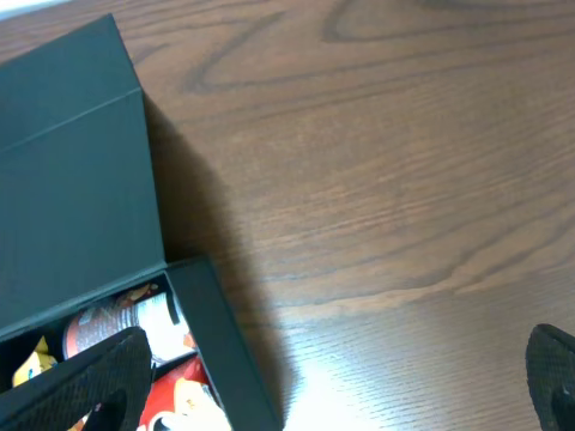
Tell me whether the dark lid at (58,231) is left or right of the end effector.
=> Left
What's the forward offset of the dark lid at (58,231) from the fingertips along the tool axis? No need to be exact.
=> 210 millimetres
